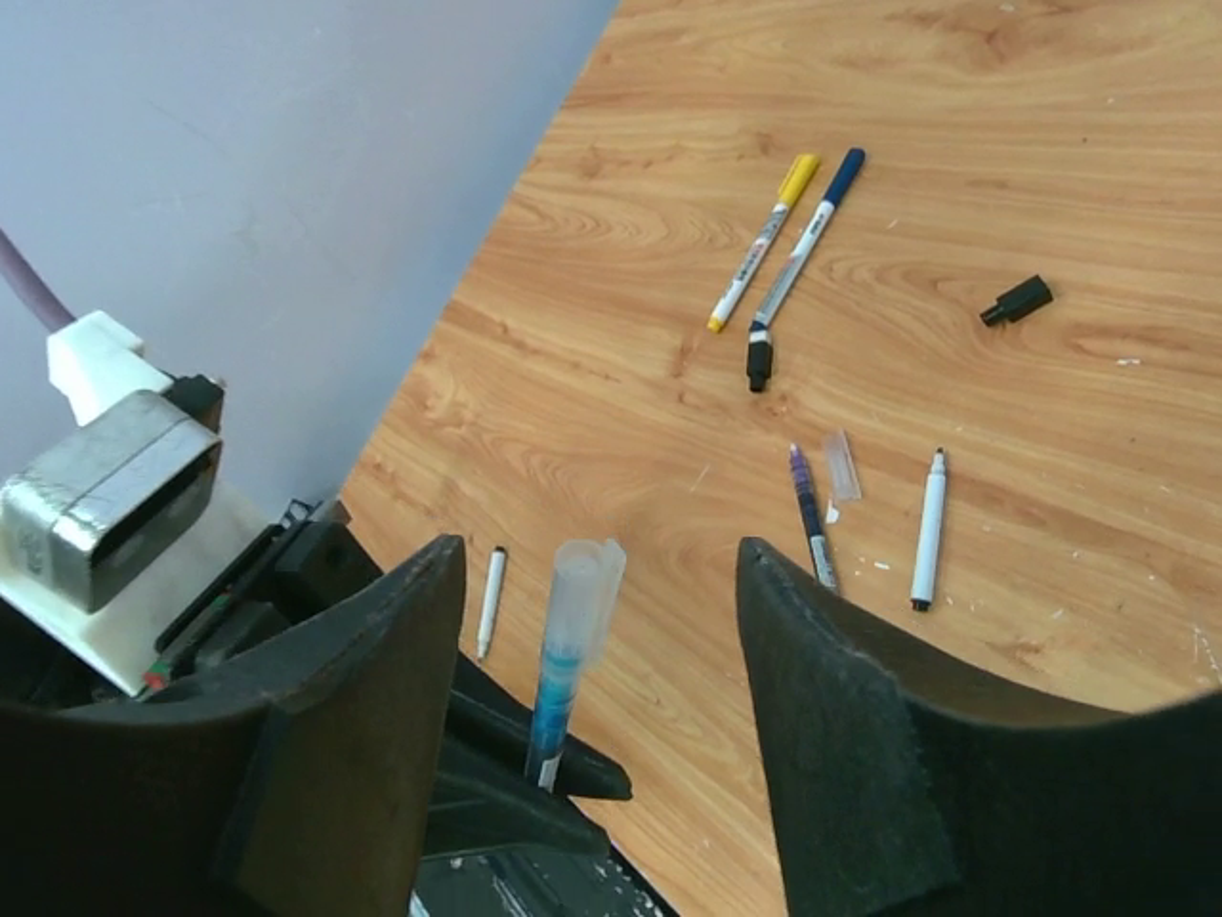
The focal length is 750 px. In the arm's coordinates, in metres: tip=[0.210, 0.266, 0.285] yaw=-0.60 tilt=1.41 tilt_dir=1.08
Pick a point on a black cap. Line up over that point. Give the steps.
Black cap: pixel (1033, 295)
Spot straight below the gripper: (585, 557)
Gap right in the picture ~ 0.097 m
Gap up in the picture ~ 0.202 m
Picture right, in the arm's axes = (cos(yaw), sin(yaw)) = (cos(-0.60), sin(-0.60)) = (0.825, -0.565)
Picture up, in the arm's axes = (-sin(yaw), cos(yaw)) = (0.565, 0.825)
Move = gap right * picture right + gap up * picture up = 0.097 * (0.825, -0.565) + 0.202 * (0.565, 0.825) = (0.194, 0.112) m
Goal = tip + move = (0.210, 0.266) + (0.194, 0.112) = (0.404, 0.378) m
Length of the move = sqrt(0.194**2 + 0.112**2) = 0.224 m
Lined up before moving (within 0.02 m)? 0.224 >= 0.02, so no
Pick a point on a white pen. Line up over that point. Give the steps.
White pen: pixel (936, 486)
Spot straight below the gripper: (585, 557)
Gap right in the picture ~ 0.027 m
Gap up in the picture ~ 0.116 m
Picture right, in the arm's axes = (cos(yaw), sin(yaw)) = (cos(-0.60), sin(-0.60)) = (0.825, -0.565)
Picture up, in the arm's axes = (-sin(yaw), cos(yaw)) = (0.565, 0.825)
Move = gap right * picture right + gap up * picture up = 0.027 * (0.825, -0.565) + 0.116 * (0.565, 0.825) = (0.088, 0.080) m
Goal = tip + move = (0.210, 0.266) + (0.088, 0.080) = (0.298, 0.346) m
Length of the move = sqrt(0.088**2 + 0.080**2) = 0.119 m
Lined up before moving (within 0.02 m)? 0.119 >= 0.02, so no
